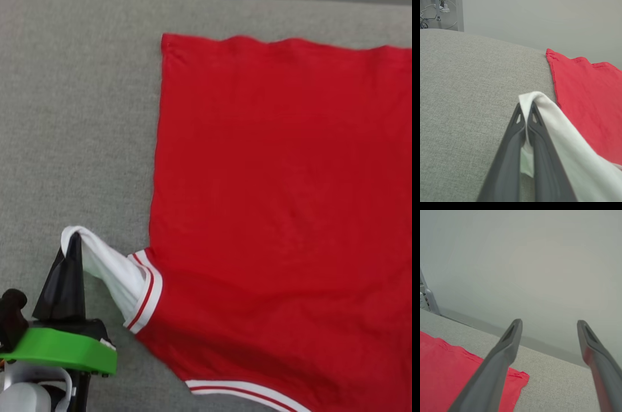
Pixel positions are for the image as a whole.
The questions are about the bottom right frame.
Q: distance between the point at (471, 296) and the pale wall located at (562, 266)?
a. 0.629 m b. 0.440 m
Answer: b.
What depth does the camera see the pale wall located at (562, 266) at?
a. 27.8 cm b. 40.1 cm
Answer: b.
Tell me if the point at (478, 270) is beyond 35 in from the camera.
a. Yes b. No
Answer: b.
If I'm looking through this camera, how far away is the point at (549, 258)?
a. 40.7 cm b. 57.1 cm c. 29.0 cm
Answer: a.
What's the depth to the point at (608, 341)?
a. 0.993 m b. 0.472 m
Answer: b.
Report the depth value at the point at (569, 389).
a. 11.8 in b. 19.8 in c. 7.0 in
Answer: a.
